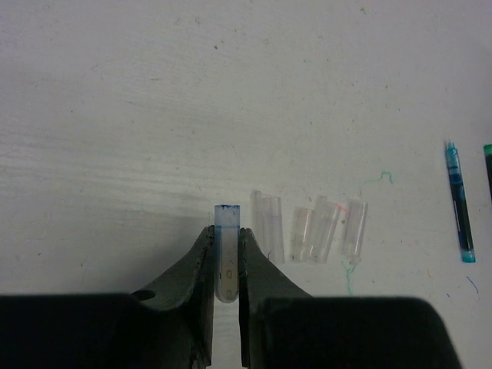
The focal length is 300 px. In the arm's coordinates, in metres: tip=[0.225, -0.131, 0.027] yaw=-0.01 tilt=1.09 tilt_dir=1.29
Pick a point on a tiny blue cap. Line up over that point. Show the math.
Tiny blue cap: pixel (467, 254)
Where the gripper would land: (218, 236)
Error right in the picture ≈ 0.252 m
Error up in the picture ≈ -0.013 m
Picture right, in the arm's axes = (cos(yaw), sin(yaw)) = (cos(-0.01), sin(-0.01)) = (1.000, -0.010)
Picture up, in the arm's axes = (-sin(yaw), cos(yaw)) = (0.010, 1.000)
Move = error right × picture right + error up × picture up = 0.252 × (1.000, -0.010) + (-0.013) × (0.010, 1.000) = (0.252, -0.016) m
Goal = tip + move = (0.225, -0.131) + (0.252, -0.016) = (0.477, -0.147) m
Distance to move = √(0.252² + (-0.016)²) = 0.253 m
Lined up before the move (within 0.02 m)? 0.253 ≥ 0.02, so no
